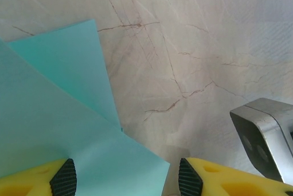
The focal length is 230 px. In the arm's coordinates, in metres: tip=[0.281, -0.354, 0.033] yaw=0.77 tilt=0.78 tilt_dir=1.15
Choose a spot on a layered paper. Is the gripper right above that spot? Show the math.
Layered paper: at (30, 118)
Going straight down, the gripper lands at: (104, 156)
Error right in the picture ≈ -0.032 m
Error up in the picture ≈ 0.026 m
Picture right, in the arm's axes = (cos(yaw), sin(yaw)) = (cos(0.77), sin(0.77)) = (0.718, 0.696)
Picture up, in the arm's axes = (-sin(yaw), cos(yaw)) = (-0.696, 0.718)
Move = error right * picture right + error up * picture up = -0.032 * (0.718, 0.696) + 0.026 * (-0.696, 0.718) = (-0.041, -0.004) m
Target = tip + move = (0.281, -0.354) + (-0.041, -0.004) = (0.240, -0.358) m
Length of the move = sqrt((-0.041)^2 + (-0.004)^2) = 0.041 m
Lined up (within 0.02 m)? 0.041 >= 0.02, so no
